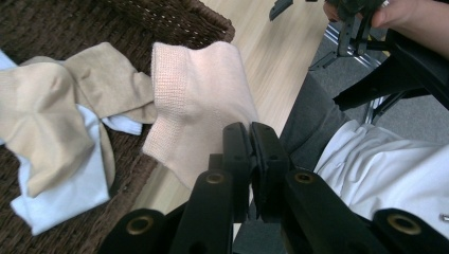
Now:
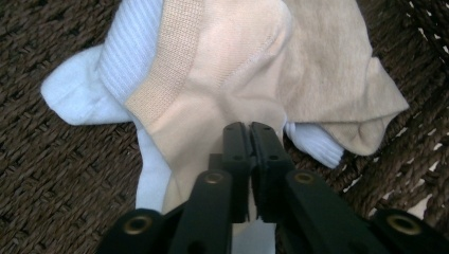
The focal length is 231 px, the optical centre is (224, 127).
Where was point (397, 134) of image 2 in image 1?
hidden
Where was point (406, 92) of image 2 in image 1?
hidden
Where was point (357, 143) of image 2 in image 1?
[149, 117]
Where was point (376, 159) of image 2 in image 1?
hidden
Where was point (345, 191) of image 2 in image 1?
hidden
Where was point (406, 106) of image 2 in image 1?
hidden
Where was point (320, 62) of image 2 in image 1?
[108, 83]
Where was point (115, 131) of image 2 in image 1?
[2, 150]
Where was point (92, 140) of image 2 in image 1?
out of view
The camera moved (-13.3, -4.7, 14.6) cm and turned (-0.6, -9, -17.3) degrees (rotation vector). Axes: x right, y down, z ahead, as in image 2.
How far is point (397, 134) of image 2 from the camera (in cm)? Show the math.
In image 1: hidden, so can't triangulate
Depth by eye ~ 17.3 cm
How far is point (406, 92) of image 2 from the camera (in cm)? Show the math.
In image 1: hidden, so can't triangulate
Depth by eye ~ 17.8 cm
